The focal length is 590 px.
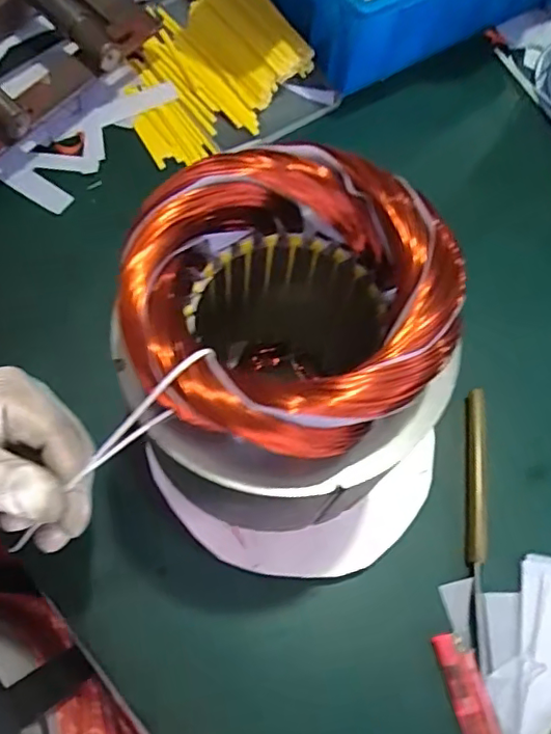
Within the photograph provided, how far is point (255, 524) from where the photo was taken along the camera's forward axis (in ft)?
1.127

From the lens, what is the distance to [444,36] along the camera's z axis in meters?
0.554

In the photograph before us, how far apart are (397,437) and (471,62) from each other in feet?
1.429

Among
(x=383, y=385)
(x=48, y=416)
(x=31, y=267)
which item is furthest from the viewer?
(x=31, y=267)

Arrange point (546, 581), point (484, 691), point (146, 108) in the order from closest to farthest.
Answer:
point (484, 691) → point (546, 581) → point (146, 108)

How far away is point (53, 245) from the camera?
471 mm

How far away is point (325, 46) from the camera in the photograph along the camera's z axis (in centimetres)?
52.0

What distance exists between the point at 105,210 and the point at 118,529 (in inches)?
10.40

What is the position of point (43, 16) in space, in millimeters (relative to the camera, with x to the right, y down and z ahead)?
(-198, -291, 517)

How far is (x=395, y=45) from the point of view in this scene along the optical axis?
522 mm

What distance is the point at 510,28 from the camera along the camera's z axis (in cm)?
59.2

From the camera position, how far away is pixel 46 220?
1.554 feet

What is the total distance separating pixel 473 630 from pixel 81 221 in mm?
413

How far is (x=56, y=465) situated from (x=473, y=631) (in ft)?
0.900

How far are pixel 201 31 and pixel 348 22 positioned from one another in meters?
0.141

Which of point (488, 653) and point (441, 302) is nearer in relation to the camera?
point (441, 302)

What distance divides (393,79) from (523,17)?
14.5cm

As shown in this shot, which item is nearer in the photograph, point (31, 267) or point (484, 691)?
point (484, 691)

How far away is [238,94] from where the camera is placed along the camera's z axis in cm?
53.5

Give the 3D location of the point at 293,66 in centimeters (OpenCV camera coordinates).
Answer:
(1.1, -24.4, 52.4)

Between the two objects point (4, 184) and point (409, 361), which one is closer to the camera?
point (409, 361)

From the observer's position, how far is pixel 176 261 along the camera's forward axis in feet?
0.833

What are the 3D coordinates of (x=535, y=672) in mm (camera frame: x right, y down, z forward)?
(157, 186, 357)
